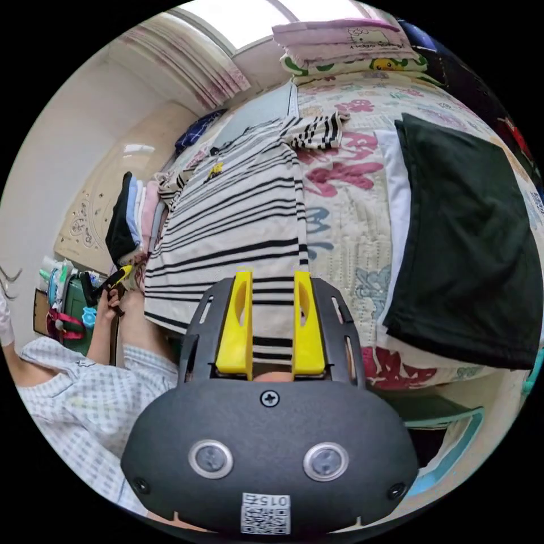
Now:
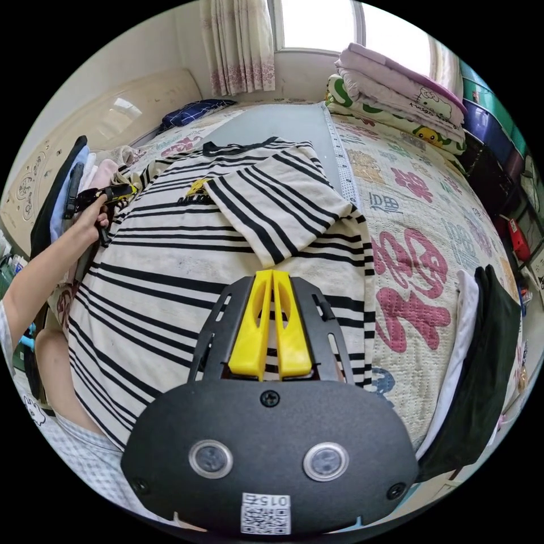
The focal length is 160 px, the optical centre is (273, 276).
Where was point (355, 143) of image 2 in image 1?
[308, 102]
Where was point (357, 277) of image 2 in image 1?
[286, 168]
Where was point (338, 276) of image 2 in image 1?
[274, 172]
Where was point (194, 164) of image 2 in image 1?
[208, 163]
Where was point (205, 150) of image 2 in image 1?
[212, 153]
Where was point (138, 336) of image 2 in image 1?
[189, 241]
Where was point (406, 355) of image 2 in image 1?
[336, 197]
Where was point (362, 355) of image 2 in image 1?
[292, 199]
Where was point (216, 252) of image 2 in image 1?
[222, 191]
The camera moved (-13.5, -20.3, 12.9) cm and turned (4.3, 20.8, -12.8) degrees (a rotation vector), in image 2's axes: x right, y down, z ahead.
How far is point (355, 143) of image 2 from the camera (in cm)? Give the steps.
Match in image 1: (308, 102)
Lens distortion: too large to triangulate
Depth by eye ≈ 36.5 cm
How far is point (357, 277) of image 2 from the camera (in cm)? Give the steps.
Match in image 1: (286, 168)
Lens distortion: too large to triangulate
Depth by eye ≈ 17.6 cm
